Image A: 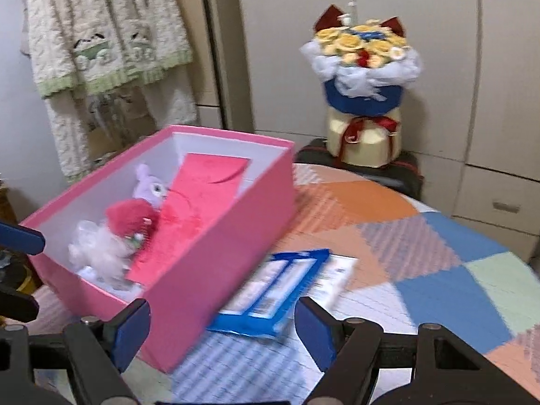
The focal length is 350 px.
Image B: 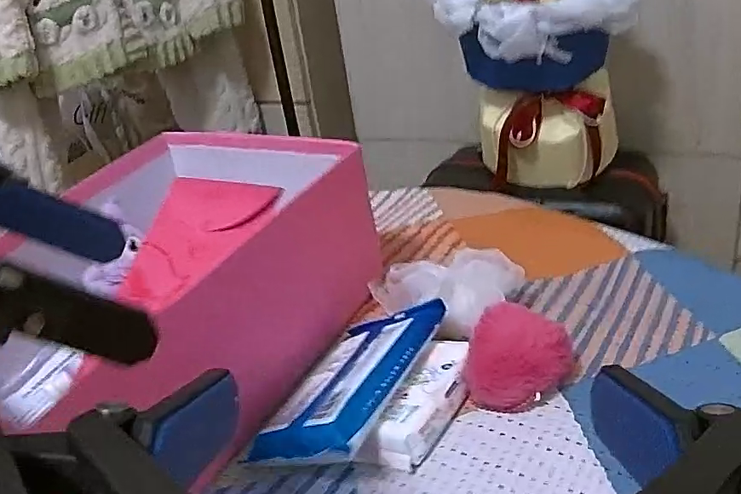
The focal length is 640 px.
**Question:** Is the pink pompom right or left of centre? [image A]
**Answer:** left

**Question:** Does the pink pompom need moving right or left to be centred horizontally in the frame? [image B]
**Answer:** left

